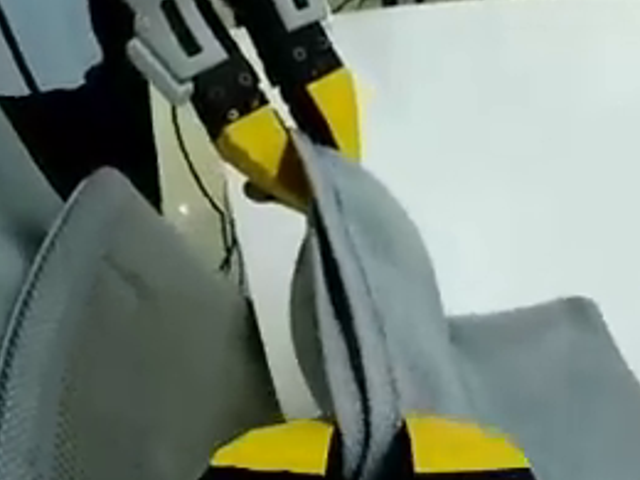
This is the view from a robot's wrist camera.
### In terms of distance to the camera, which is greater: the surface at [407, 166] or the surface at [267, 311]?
the surface at [407, 166]

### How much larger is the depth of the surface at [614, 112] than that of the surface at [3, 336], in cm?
about 36.5 centimeters

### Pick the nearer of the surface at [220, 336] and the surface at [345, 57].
the surface at [220, 336]

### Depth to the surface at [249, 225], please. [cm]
about 47.8 centimeters

